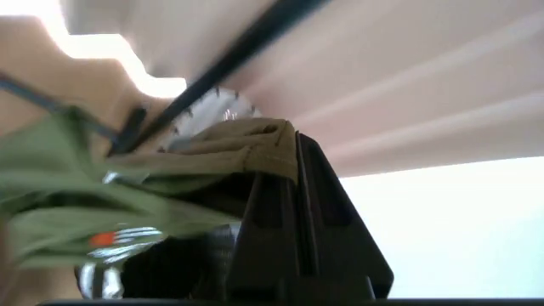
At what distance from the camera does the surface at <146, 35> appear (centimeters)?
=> I'd estimate 58.5 cm.
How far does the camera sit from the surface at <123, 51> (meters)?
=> Looks like 0.648 m.
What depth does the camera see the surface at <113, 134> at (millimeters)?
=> Estimated at 735 mm.
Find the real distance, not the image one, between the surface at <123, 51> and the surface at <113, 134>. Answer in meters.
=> 0.224 m
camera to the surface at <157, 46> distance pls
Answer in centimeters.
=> About 60.6 cm.
